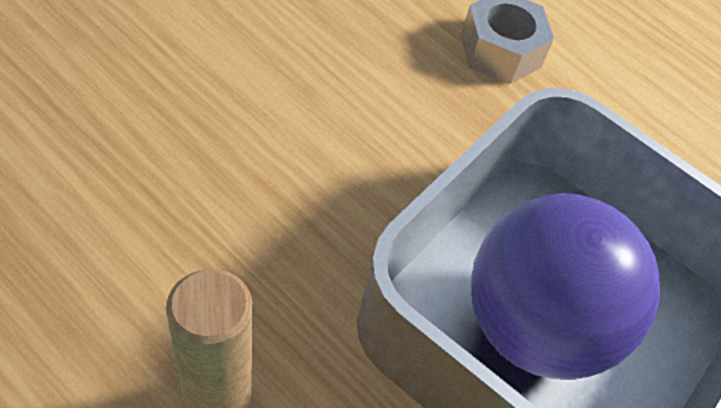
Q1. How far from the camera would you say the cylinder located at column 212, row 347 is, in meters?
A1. 0.182 meters

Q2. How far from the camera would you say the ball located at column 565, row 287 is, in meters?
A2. 0.213 meters

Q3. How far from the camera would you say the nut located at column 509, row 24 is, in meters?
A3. 0.339 meters

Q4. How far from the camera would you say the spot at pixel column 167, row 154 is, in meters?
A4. 0.288 meters

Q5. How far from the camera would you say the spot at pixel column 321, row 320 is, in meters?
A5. 0.259 meters

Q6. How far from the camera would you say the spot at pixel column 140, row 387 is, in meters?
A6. 0.240 meters

